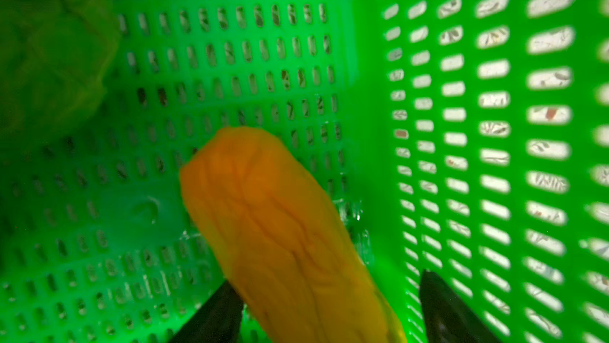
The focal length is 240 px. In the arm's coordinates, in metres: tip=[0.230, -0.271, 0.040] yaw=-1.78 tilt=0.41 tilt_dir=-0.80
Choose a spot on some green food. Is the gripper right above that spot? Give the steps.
Green food: at (51, 32)
Spot straight below the gripper: (329, 288)
Gap right in the picture ≈ -0.065 m
Gap up in the picture ≈ 0.079 m
Picture right, in the arm's axes = (cos(yaw), sin(yaw)) = (cos(-1.78), sin(-1.78)) = (-0.208, -0.978)
Picture up, in the arm's axes = (-sin(yaw), cos(yaw)) = (0.978, -0.208)
Move = gap right * picture right + gap up * picture up = -0.065 * (-0.208, -0.978) + 0.079 * (0.978, -0.208) = (0.091, 0.047) m
Goal = tip + move = (0.230, -0.271) + (0.091, 0.047) = (0.321, -0.224) m
Distance to move = sqrt(0.091^2 + 0.047^2) = 0.102 m
Lined up (within 0.02 m)? 0.102 >= 0.02, so no
